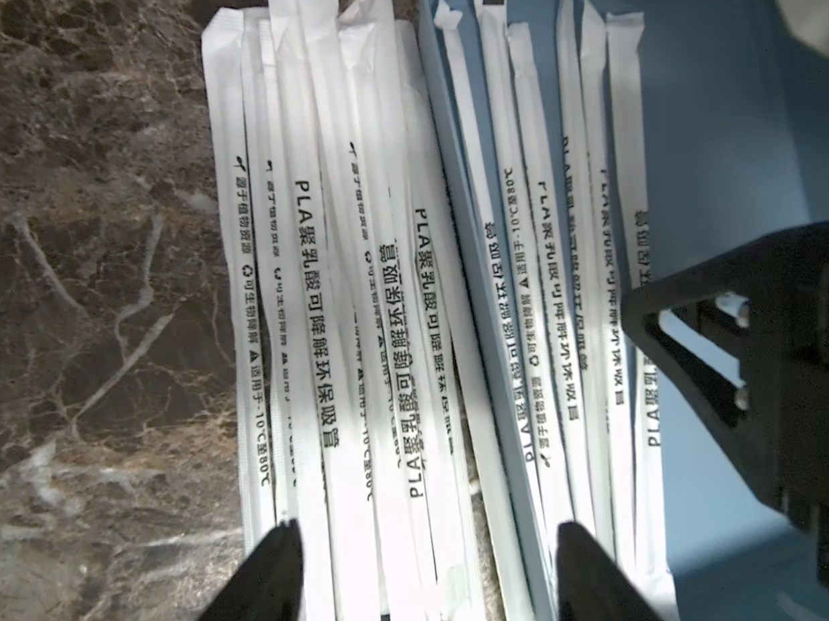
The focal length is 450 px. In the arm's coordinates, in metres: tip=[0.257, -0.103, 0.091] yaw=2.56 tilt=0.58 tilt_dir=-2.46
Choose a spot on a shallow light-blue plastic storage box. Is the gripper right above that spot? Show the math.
Shallow light-blue plastic storage box: at (780, 140)
Where the gripper would land: (380, 449)
Error right in the picture ~ 0.187 m
Error up in the picture ~ 0.120 m
Picture right, in the arm's axes = (cos(yaw), sin(yaw)) = (cos(2.56), sin(2.56)) = (-0.836, 0.549)
Picture up, in the arm's axes = (-sin(yaw), cos(yaw)) = (-0.549, -0.836)
Move = error right * picture right + error up * picture up = 0.187 * (-0.836, 0.549) + 0.120 * (-0.549, -0.836) = (-0.222, 0.002) m
Target = tip + move = (0.257, -0.103) + (-0.222, 0.002) = (0.035, -0.101) m
Distance to move = sqrt((-0.222)**2 + 0.002**2) = 0.222 m
Lined up (within 0.02 m)? 0.222 >= 0.02, so no
